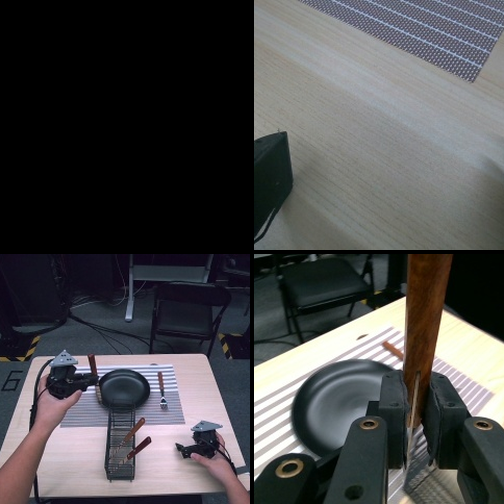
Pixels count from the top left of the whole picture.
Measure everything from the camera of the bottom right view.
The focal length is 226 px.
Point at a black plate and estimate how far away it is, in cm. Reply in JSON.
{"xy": [330, 399], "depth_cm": 39.6}
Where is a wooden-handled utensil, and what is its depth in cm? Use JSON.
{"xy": [425, 317], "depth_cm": 7.2}
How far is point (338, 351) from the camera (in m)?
0.49
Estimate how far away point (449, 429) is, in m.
0.08
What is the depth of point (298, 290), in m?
1.05
